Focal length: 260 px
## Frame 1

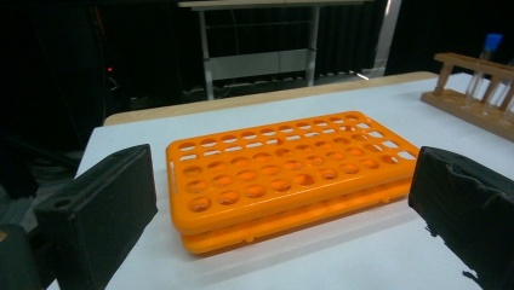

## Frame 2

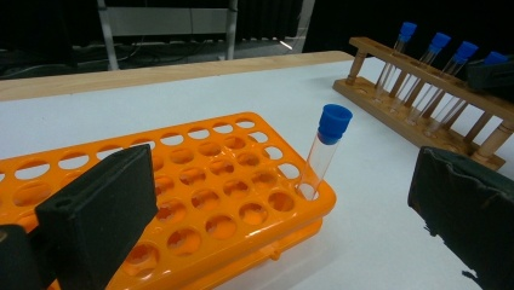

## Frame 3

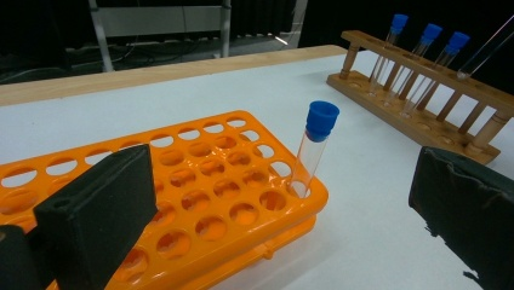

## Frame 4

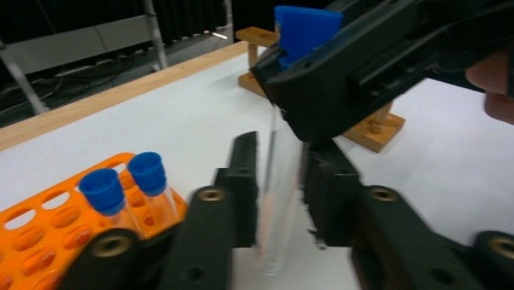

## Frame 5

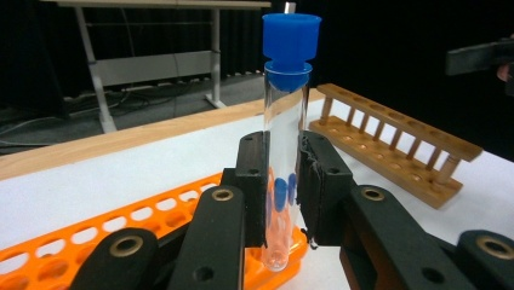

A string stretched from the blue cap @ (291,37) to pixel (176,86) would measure 234 cm.
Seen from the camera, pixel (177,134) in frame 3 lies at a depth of 22 cm.
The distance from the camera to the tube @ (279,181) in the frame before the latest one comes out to 9 cm.
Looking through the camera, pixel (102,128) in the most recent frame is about 161 cm away.
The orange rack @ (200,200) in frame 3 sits 17 cm from the camera.
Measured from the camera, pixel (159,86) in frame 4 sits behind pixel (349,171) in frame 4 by 40 cm.
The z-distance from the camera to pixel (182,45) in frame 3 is 209 cm.
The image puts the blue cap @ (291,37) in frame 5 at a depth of 6 cm.
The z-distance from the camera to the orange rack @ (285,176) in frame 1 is 23 cm.
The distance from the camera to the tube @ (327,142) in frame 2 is 15 cm.
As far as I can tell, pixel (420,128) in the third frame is 34 cm from the camera.
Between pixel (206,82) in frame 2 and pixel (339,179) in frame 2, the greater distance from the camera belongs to pixel (206,82) in frame 2.
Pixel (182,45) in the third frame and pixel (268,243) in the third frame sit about 219 cm from each other.
